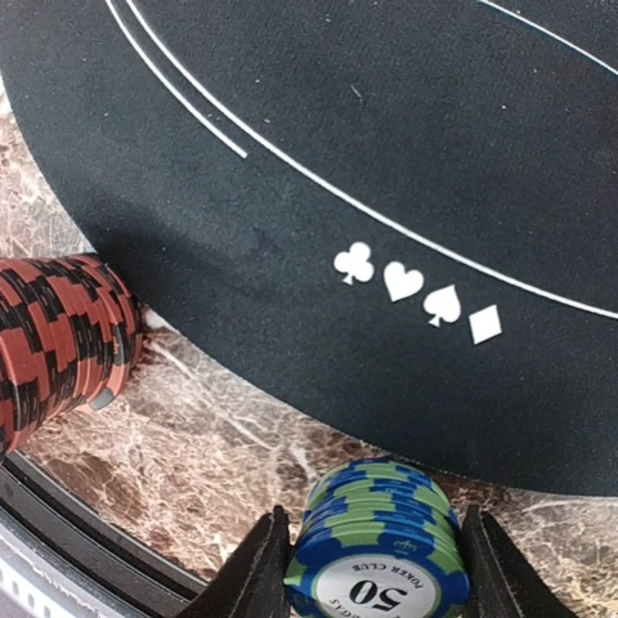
Suppose you stand behind the camera facing the same way. Which shoulder, left or right, is the marble closer to? -> Left
Suppose the marble gets flicked horizontally so it leaves the picture as soon as possible. Does it go right or left? -> Left
